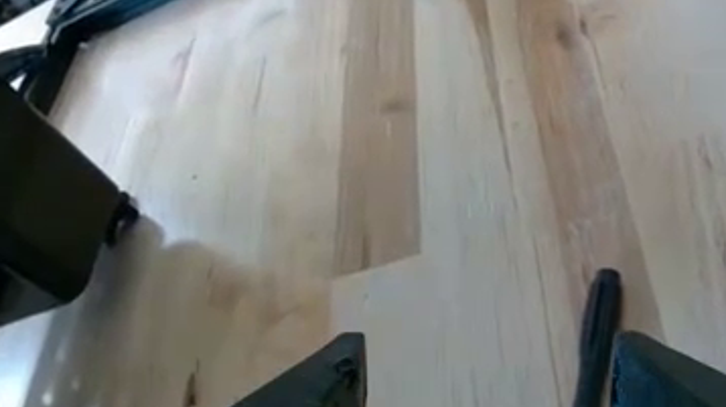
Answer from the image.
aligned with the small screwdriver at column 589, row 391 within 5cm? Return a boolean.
False
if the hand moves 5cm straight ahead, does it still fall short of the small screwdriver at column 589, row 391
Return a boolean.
True
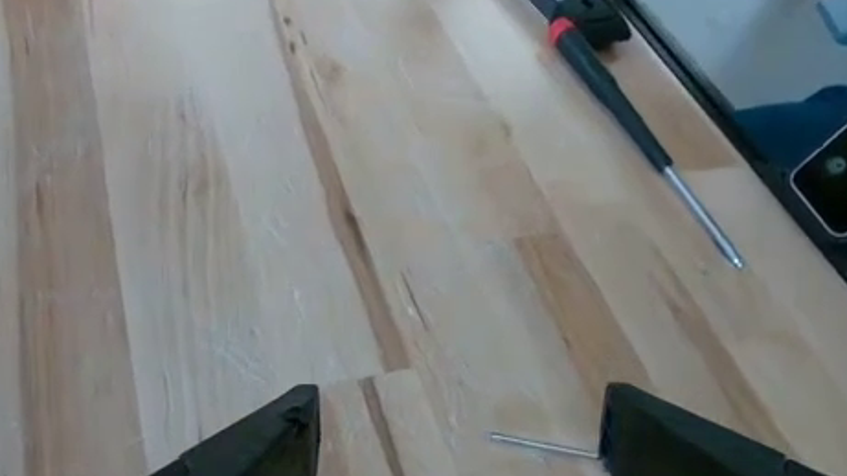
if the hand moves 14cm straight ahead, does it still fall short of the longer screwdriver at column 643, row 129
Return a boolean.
True
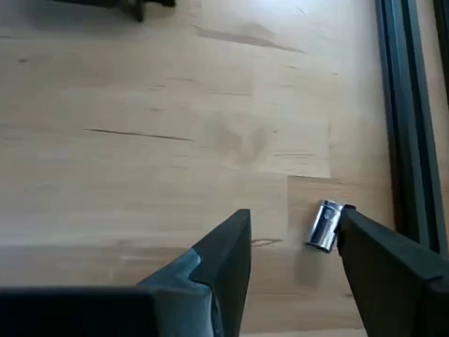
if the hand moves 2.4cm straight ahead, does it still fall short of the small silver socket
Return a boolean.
True
